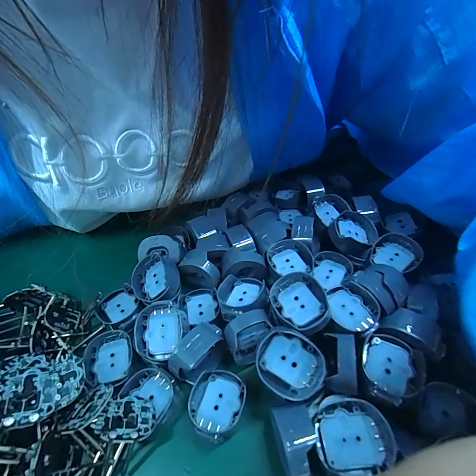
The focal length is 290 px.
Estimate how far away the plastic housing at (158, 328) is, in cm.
15.2
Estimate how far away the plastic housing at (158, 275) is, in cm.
17.2
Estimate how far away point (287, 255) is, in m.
0.167
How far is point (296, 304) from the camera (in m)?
0.134
